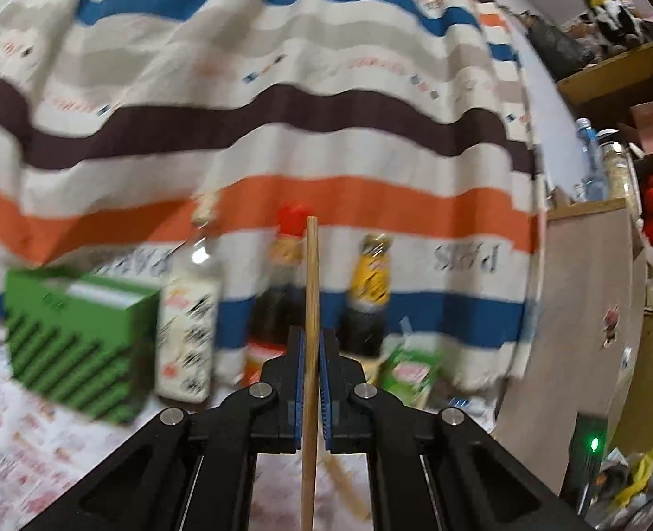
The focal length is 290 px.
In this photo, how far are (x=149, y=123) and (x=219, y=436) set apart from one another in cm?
33.6

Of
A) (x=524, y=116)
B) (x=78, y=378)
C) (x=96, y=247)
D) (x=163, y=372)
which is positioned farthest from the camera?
(x=524, y=116)

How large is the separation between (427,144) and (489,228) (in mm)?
156

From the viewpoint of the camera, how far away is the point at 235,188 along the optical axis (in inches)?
12.61

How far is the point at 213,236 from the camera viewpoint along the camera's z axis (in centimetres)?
29.8

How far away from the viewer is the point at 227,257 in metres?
0.314

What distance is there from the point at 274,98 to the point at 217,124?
8.9 centimetres

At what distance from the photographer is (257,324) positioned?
0.308 metres

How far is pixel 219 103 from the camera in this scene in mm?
326

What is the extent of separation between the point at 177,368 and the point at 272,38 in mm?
474

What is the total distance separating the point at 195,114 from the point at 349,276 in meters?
0.288

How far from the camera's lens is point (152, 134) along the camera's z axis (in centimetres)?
26.3

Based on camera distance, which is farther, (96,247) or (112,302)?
(96,247)

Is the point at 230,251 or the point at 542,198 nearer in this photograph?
the point at 230,251

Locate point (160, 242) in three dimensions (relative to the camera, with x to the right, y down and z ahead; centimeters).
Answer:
(-22.4, -3.0, 33.9)

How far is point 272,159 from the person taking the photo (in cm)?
32.2

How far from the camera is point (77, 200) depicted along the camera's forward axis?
0.230 meters

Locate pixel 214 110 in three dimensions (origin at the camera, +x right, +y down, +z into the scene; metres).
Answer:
(-0.149, -0.211, 0.324)

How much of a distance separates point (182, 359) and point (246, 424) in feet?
0.824

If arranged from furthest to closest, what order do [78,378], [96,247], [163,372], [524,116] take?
[524,116]
[96,247]
[163,372]
[78,378]

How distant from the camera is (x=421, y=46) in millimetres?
368

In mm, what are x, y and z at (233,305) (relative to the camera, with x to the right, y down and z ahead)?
(-107, 47, 316)

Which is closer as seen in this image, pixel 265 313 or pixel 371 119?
pixel 265 313
